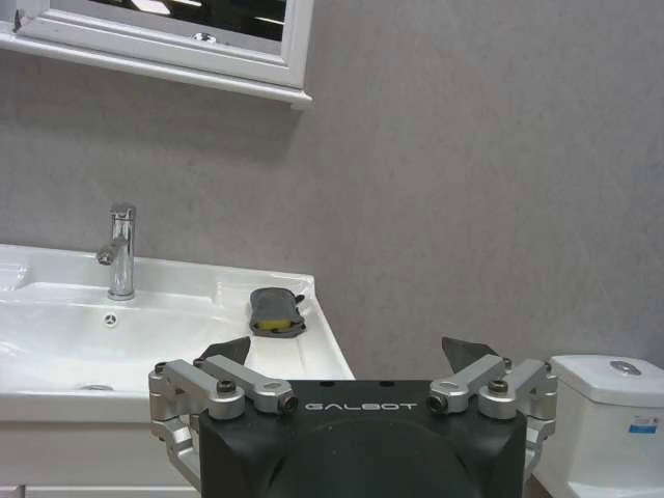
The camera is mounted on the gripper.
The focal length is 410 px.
* **depth offset the towel seen at (277, 312) relative to pixel (44, 442):** 30.9 centimeters
* **depth offset pixel (611, 246) relative to pixel (223, 208):** 18.3 centimeters
* **depth offset pixel (527, 296) relative to pixel (52, 465):** 60.1 centimeters
* **pixel (44, 442)–the toilet tank seen at (612, 416) distance:** 116.2 centimeters
* **measured depth of the toilet tank seen at (612, 416):** 98.1 centimeters
* **pixel (375, 118) depth (from camera):** 90.5 centimeters
* **estimated 3D distance, the towel seen at (277, 312) to pixel (52, 465):** 39.8 centimeters
* **pixel (243, 194) depth:** 89.5 centimeters
